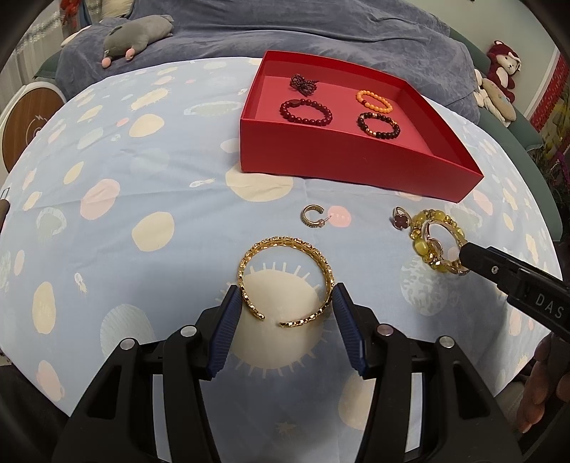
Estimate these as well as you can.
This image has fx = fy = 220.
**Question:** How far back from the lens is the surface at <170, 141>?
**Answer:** 18.6 centimetres.

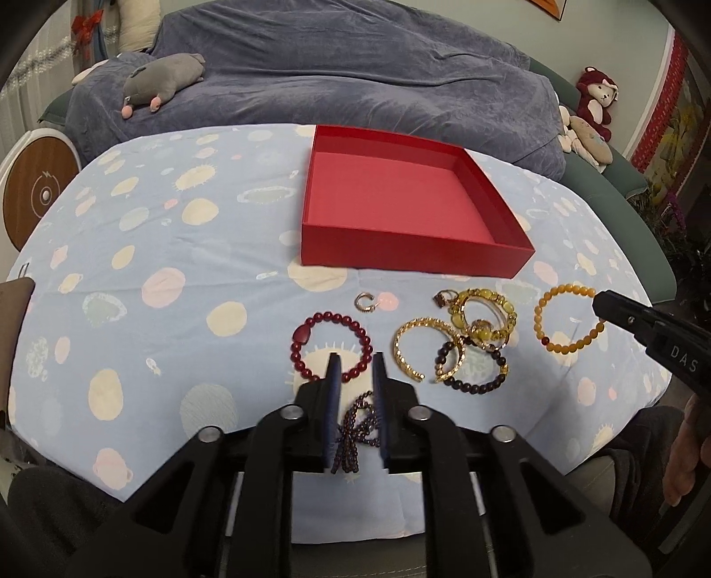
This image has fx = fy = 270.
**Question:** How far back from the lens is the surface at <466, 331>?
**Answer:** 22.9 centimetres.

